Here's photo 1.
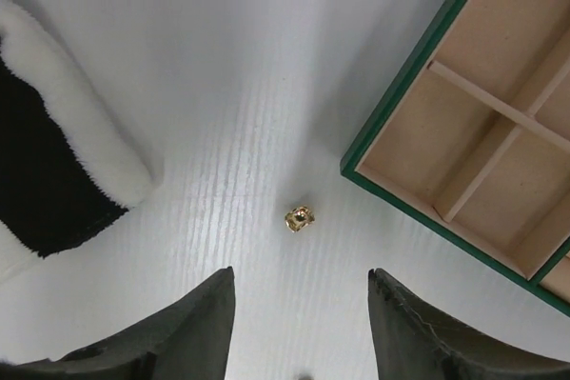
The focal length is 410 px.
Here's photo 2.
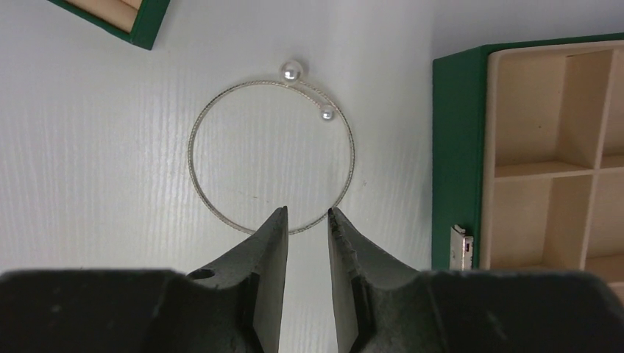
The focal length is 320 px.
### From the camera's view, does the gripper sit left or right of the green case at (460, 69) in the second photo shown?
left

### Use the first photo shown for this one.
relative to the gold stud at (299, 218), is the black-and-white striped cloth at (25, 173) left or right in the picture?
left

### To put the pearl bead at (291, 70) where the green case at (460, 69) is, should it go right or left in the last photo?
right

